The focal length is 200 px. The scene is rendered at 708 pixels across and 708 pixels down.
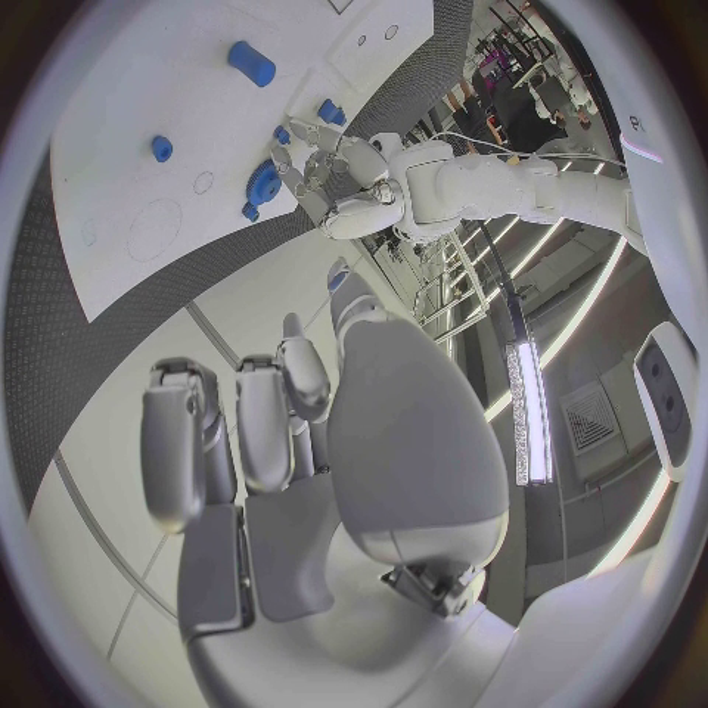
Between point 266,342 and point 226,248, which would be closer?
point 226,248

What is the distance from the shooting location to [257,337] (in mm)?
1089

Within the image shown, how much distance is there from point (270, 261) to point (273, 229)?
0.681 meters

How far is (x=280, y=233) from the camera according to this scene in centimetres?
44.9

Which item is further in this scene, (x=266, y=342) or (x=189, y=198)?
(x=266, y=342)

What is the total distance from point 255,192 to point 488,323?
3.211 meters

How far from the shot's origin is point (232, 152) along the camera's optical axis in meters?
0.148

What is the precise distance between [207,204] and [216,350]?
94.5 cm

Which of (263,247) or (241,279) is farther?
(241,279)

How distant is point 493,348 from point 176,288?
301.6cm

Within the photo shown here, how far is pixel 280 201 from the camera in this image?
31.6cm

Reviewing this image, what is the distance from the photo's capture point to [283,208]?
350mm

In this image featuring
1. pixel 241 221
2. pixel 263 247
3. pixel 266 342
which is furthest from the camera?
pixel 266 342

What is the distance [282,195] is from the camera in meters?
0.302

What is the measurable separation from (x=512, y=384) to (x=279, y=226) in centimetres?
73.4

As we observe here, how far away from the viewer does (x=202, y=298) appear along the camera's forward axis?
88.1 centimetres

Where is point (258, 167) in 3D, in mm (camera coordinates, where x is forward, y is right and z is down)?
(199, -113, -191)

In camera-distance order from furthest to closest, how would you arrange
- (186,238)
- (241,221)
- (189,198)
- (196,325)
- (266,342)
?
(266,342) → (196,325) → (241,221) → (186,238) → (189,198)

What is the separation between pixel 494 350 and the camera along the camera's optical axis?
2231 mm

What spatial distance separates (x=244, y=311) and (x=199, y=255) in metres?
0.890

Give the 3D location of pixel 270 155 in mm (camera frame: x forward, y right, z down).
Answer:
(199, -99, -206)

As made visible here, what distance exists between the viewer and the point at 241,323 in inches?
40.81

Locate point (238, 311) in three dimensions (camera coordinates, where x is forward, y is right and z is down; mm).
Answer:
(1025, -618, -187)
